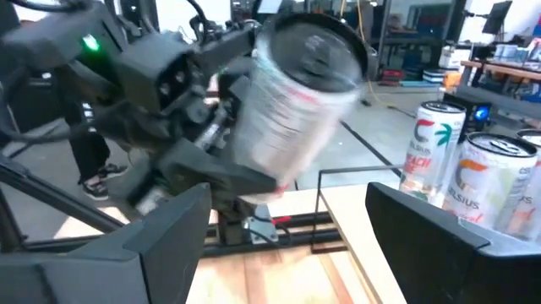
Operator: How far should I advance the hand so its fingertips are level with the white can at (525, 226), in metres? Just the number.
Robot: 0.140
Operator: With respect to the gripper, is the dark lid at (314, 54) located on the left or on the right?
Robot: right
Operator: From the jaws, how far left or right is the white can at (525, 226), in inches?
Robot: right by 10.0
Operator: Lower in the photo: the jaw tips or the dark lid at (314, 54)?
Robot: the jaw tips
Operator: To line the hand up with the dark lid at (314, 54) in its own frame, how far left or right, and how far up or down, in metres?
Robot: right by 0.012 / up by 0.052
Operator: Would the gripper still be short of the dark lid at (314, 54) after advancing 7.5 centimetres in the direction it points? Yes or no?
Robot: no
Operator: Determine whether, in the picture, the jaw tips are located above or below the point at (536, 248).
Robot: above
